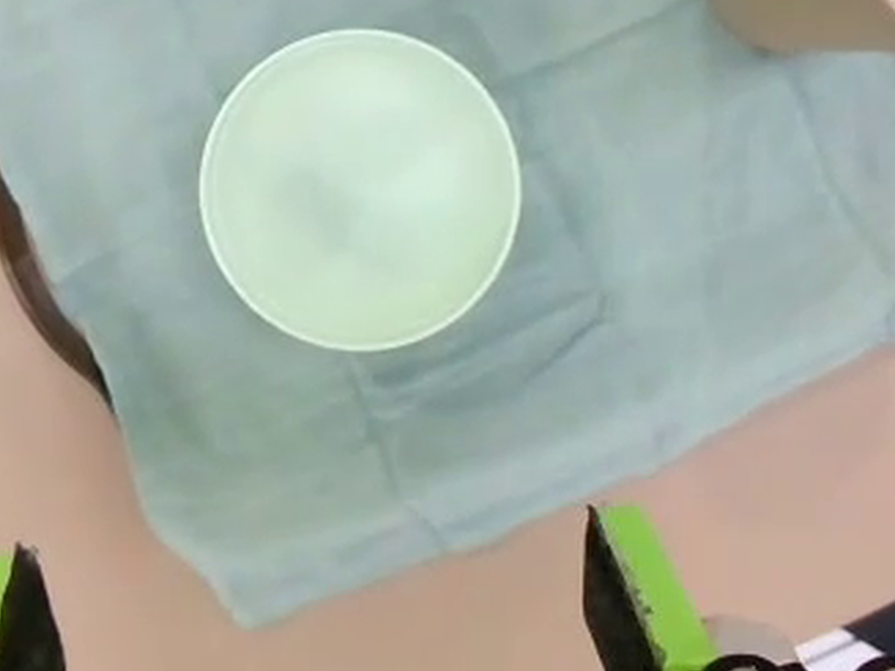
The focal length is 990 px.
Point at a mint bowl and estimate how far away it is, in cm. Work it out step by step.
Position in the image: (359, 187)
Endpoints: (198, 190), (521, 190)
Size in the image = 521 - 198 = 323 px
True size ≈ 11.7 cm
Depth = focal length · true size / size in the image = 990 · 11.7 / 323 = 35.9 cm
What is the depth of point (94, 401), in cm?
42.1
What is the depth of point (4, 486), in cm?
42.8
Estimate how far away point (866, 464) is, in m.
0.411
